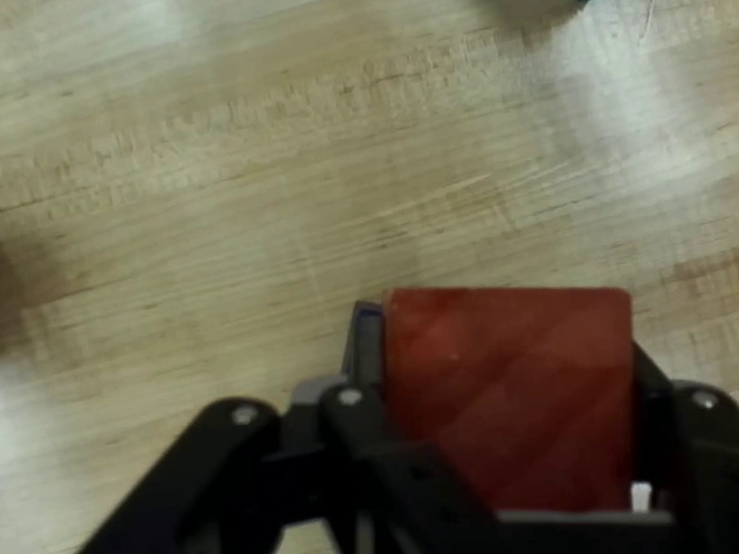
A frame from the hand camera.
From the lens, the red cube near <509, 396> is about 5.0 inches away.
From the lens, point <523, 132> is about 9.9 inches away.
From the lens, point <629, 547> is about 3.5 inches away.
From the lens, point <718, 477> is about 3.7 inches away.
